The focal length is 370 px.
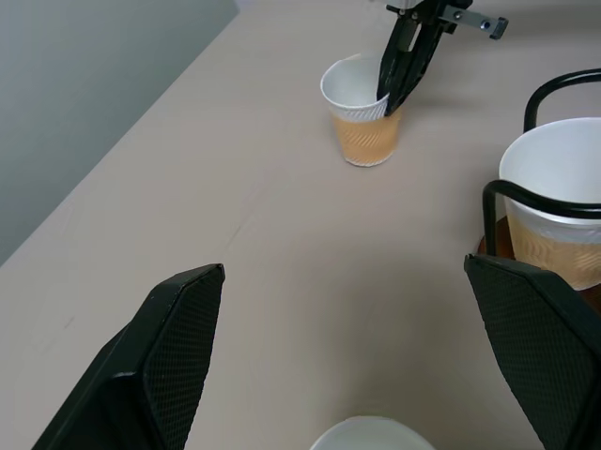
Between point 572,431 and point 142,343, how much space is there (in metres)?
0.08

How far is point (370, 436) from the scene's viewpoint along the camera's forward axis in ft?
0.63

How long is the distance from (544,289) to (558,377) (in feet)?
0.05

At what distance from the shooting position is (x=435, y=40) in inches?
11.50

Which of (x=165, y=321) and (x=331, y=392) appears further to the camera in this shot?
(x=331, y=392)

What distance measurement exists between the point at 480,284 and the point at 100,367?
89 mm

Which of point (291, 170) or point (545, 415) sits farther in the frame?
point (291, 170)

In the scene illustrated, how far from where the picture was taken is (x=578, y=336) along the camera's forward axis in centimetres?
6.2

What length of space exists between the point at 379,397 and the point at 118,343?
223 mm

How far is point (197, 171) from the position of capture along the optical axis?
480mm

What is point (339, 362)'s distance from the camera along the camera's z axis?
10.71 inches

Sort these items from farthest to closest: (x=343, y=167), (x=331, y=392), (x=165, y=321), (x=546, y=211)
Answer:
(x=343, y=167) → (x=331, y=392) → (x=546, y=211) → (x=165, y=321)

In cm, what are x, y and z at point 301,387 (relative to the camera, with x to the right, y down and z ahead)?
(0.1, 11.9, 27.1)

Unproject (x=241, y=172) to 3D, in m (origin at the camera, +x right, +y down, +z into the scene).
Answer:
(-0.070, -0.065, 0.445)

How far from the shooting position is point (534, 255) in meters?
0.21

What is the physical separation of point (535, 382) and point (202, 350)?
7.1cm

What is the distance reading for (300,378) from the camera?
276 millimetres

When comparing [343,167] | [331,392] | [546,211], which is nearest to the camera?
[546,211]

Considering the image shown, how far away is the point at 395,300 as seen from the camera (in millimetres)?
282

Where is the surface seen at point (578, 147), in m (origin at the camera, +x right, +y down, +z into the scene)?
(0.148, -0.042, 0.194)

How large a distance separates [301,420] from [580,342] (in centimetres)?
23.5

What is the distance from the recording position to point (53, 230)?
53.3cm
